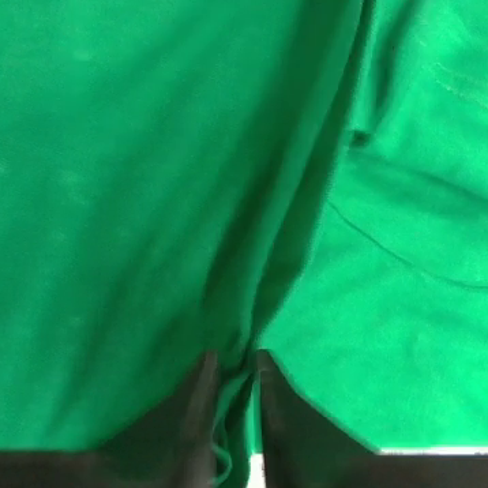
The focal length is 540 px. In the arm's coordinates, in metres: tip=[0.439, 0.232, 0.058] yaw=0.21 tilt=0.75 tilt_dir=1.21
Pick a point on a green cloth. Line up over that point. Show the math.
Green cloth: at (83, 166)
Spot straight below the gripper: (191, 326)
Offset right in the image ≈ -0.031 m
Offset up in the image ≈ 0.053 m
Image right, in the arm's axes = (cos(yaw), sin(yaw)) = (cos(0.21), sin(0.21)) = (0.978, 0.208)
Image up, in the arm's axes = (-sin(yaw), cos(yaw)) = (-0.208, 0.978)
Move = offset right · image right + offset up · image up = -0.031 · (0.978, 0.208) + 0.053 · (-0.208, 0.978) = (-0.041, 0.045) m
Goal = tip + move = (0.439, 0.232) + (-0.041, 0.045) = (0.398, 0.277) m
Distance to move = √((-0.041)² + 0.045²) = 0.061 m
Lined up to begin with (within 0.02 m)? 0.061 ≥ 0.02, so no
